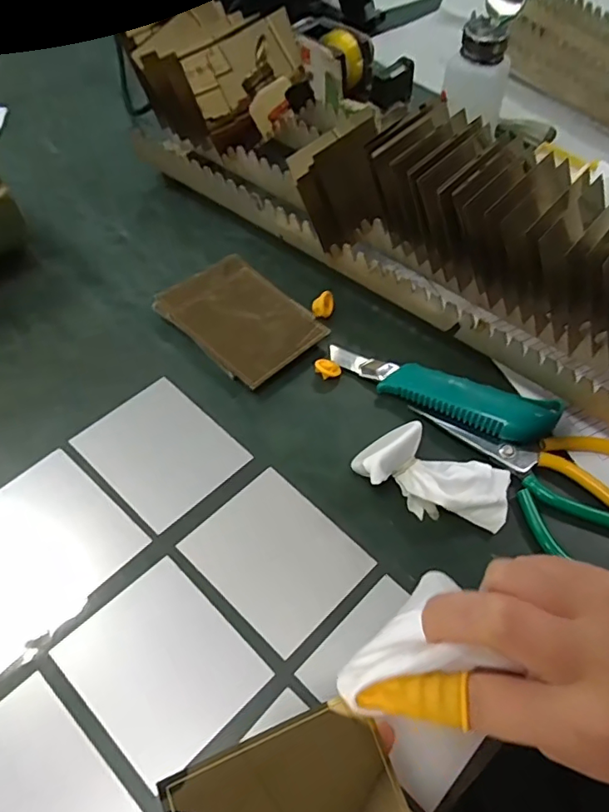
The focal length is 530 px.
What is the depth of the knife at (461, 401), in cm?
39.8
